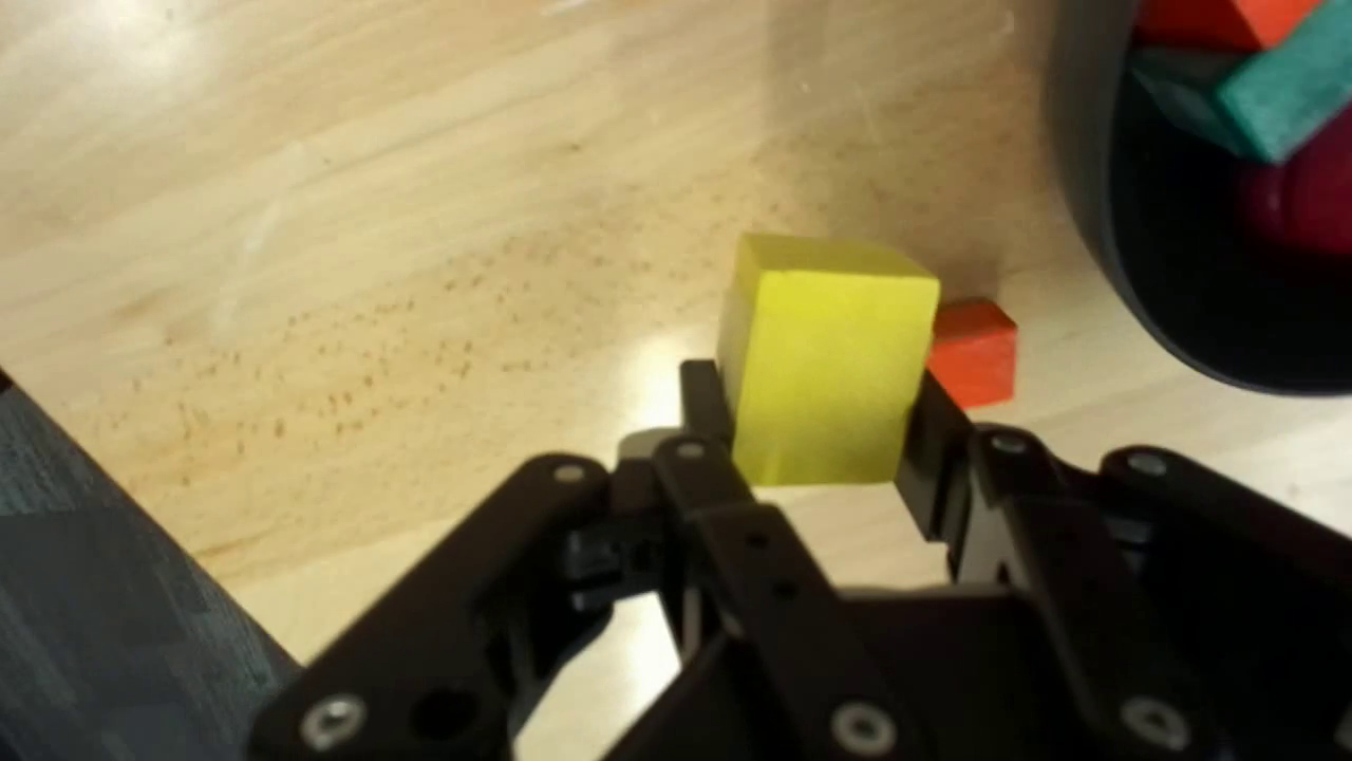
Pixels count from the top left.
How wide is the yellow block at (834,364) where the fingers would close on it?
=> My estimate is 4.1 centimetres.
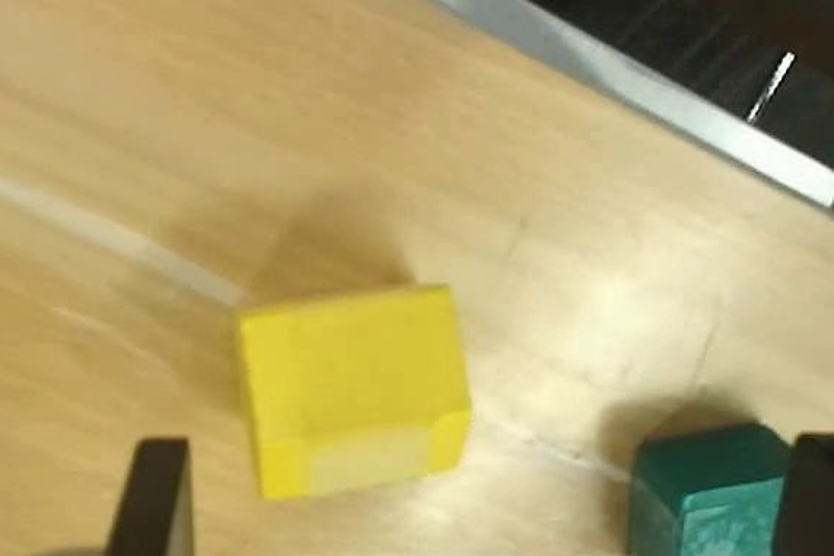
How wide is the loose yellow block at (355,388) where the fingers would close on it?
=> My estimate is 4.1 centimetres.
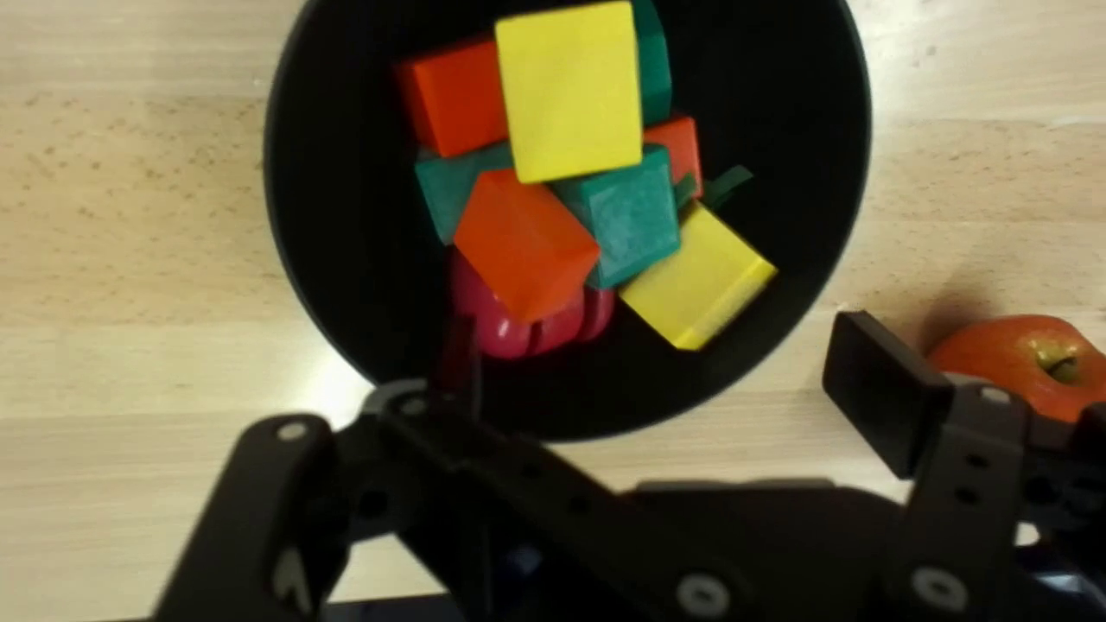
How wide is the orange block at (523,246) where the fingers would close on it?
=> My estimate is 4.2 centimetres.
